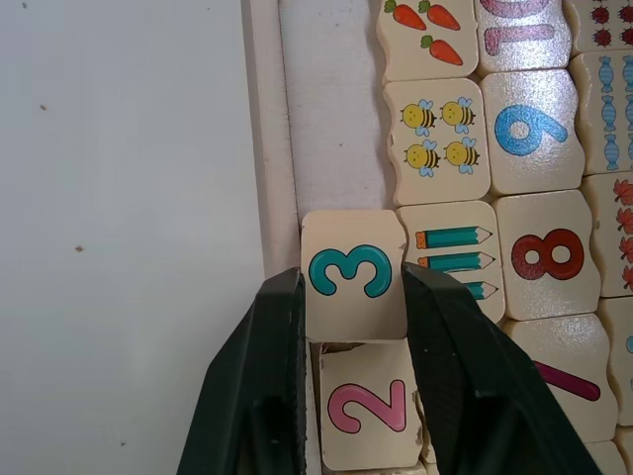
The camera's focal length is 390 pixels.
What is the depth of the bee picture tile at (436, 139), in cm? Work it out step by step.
True size ≈ 3.4 cm
Opposite edges: (432, 81), (442, 200)
Apparent size = sqrt((442 - 432)^2 + (200 - 81)^2) = 119 px
Depth = focal length * true size / apparent size = 390 * 3.4 / 119 = 11.1 cm
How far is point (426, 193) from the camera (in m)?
0.109
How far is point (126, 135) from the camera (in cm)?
11.2
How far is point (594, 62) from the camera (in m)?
0.112
